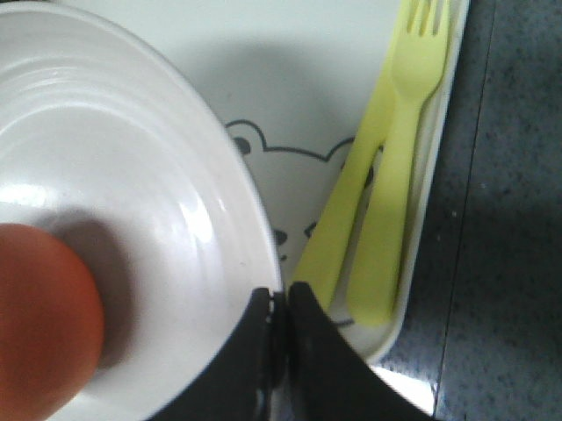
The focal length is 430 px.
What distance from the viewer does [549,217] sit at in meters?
0.19

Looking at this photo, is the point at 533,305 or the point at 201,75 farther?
the point at 201,75

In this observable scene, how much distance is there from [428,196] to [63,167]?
6.27 inches

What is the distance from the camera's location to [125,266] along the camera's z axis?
15.3 centimetres

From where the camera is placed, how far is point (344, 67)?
230 millimetres

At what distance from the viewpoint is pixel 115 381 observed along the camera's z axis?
15.6cm

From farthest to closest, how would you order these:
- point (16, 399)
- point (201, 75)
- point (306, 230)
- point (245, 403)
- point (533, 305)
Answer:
1. point (201, 75)
2. point (306, 230)
3. point (533, 305)
4. point (16, 399)
5. point (245, 403)

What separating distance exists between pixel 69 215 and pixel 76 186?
11mm

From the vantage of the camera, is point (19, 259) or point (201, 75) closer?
point (19, 259)

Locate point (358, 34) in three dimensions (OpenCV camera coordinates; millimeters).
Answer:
(42, -87, 229)

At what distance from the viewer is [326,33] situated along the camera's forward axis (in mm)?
236

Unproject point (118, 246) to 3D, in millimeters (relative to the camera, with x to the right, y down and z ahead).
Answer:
(-56, 16, 152)

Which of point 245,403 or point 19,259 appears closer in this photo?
point 245,403

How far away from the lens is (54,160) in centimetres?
15.2

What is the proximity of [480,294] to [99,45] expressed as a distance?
18.3 cm

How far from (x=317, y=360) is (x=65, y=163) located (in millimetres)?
117

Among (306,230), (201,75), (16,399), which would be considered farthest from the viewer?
(201,75)

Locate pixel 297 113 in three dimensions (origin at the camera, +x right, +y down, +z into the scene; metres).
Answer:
(0.010, -0.047, 0.235)

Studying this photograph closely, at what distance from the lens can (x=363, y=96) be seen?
0.22 metres

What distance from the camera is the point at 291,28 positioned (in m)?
0.24

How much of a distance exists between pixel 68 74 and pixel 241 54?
0.418 feet

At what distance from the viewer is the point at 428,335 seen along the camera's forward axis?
203mm

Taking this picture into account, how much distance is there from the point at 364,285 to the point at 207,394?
14.4 cm
